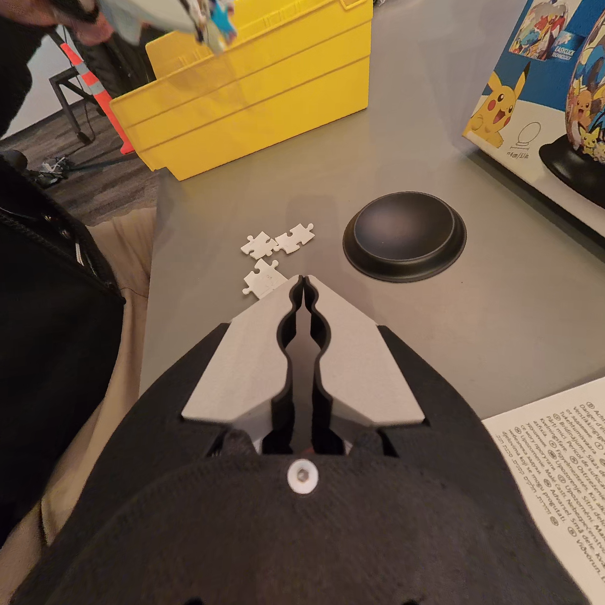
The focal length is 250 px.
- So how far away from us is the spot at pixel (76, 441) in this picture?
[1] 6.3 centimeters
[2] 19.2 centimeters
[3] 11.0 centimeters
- 2
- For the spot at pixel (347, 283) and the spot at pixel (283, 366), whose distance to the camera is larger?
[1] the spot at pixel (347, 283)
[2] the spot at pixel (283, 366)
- 1
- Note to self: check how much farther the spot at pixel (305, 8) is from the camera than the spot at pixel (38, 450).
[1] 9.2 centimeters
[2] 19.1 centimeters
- 2
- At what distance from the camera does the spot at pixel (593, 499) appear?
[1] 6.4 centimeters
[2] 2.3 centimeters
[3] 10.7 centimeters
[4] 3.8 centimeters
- 3
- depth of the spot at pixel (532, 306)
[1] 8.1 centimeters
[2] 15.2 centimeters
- 2
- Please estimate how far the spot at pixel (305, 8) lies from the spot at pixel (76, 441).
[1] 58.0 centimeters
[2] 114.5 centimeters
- 1
